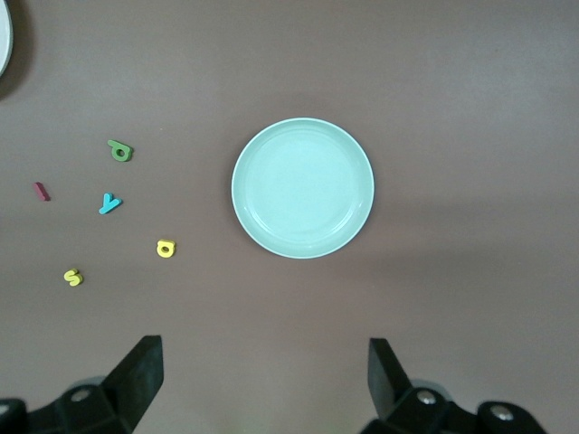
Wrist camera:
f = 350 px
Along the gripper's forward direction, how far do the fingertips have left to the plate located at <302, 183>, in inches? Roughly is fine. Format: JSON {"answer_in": 14}
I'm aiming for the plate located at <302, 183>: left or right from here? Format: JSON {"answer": "right"}
